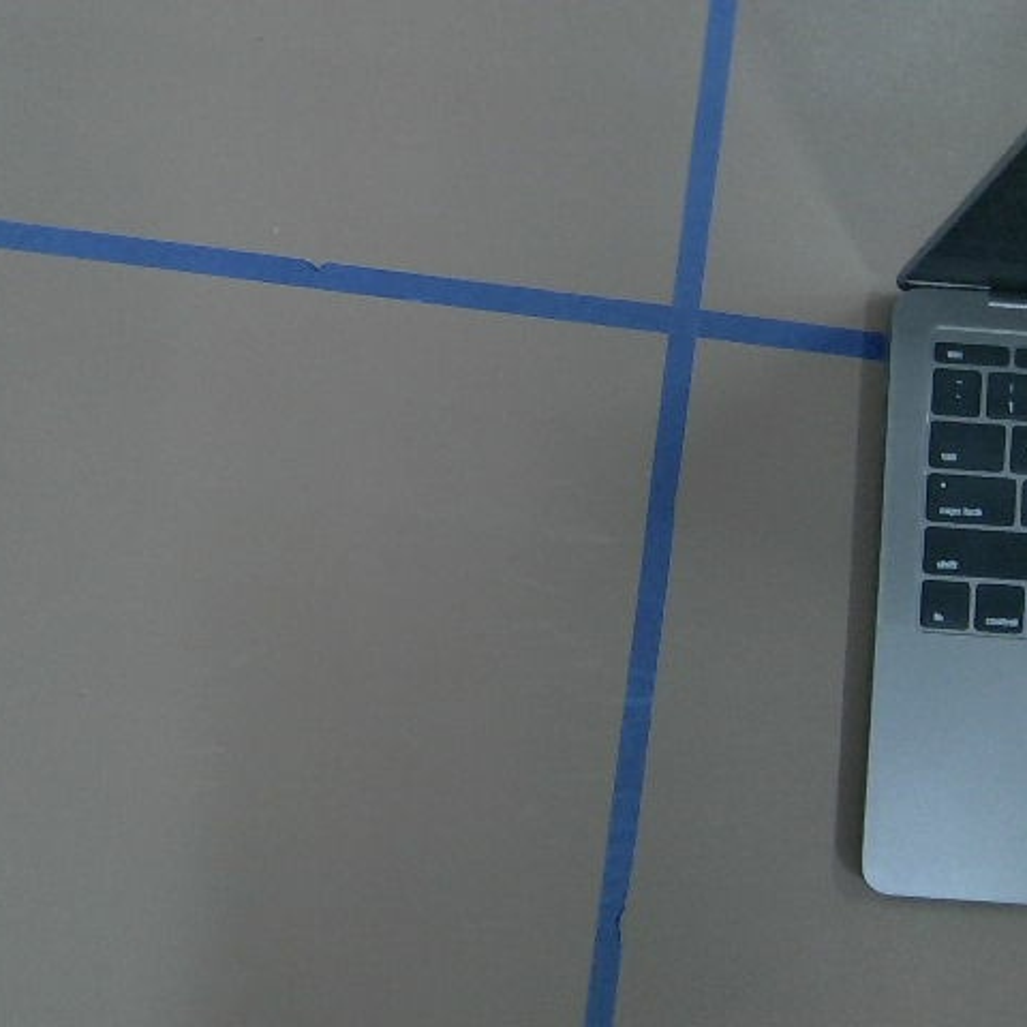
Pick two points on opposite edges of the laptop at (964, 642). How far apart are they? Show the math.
Physical size ≈ 23.9 cm
Endpoints: (964, 202), (964, 899)
Size in the image = 899 - 202 = 697 px
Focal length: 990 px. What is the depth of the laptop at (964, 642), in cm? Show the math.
Depth = focal length * physical size / size in the image = 990 * 23.9 / 697 = 33.9 cm
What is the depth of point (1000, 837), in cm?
35.0
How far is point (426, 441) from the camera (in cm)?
35.9
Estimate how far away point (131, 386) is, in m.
0.358
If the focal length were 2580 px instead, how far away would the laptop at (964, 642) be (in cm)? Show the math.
Depth = focal length * physical size / size in the image = 2580 * 23.9 / 697 = 88.5 cm
